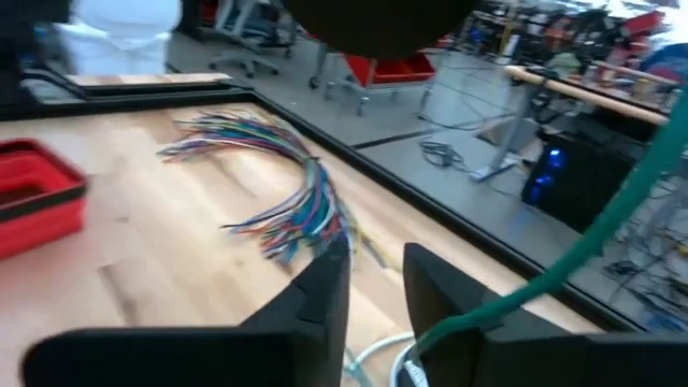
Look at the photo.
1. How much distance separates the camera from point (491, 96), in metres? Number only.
4.421
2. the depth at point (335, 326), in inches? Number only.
2.7
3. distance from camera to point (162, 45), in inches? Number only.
68.0
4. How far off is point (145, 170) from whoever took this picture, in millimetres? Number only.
430
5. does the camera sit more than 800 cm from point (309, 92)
Nope.
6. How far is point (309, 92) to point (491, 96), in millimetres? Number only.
2476
